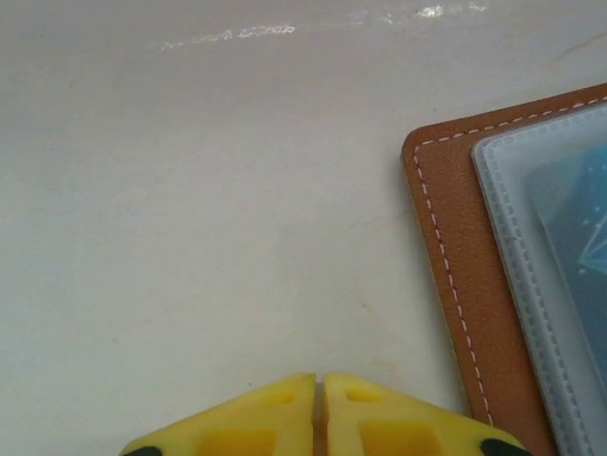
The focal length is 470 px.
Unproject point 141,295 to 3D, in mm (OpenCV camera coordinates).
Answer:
(-33, 14, 96)

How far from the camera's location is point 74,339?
0.097 m

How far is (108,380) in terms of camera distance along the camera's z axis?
96mm

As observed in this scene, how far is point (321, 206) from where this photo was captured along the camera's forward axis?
94 mm

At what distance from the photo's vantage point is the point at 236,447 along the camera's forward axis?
0.072 metres

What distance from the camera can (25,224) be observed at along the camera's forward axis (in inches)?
3.91

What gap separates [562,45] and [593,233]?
0.041m

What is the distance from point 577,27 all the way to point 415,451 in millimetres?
86

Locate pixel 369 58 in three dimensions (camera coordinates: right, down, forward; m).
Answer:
(0.014, -0.035, 0.095)

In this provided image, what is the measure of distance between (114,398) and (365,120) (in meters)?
0.076

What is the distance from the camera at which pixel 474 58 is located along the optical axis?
0.093 m

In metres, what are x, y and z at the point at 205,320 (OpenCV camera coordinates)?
(-0.020, 0.019, 0.095)

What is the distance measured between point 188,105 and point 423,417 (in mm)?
74

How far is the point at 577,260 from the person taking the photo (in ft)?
0.253

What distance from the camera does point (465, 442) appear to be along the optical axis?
0.205 ft

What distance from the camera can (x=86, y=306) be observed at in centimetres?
9.7

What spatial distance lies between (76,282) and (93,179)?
2.2cm

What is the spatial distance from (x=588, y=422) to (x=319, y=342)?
48 millimetres
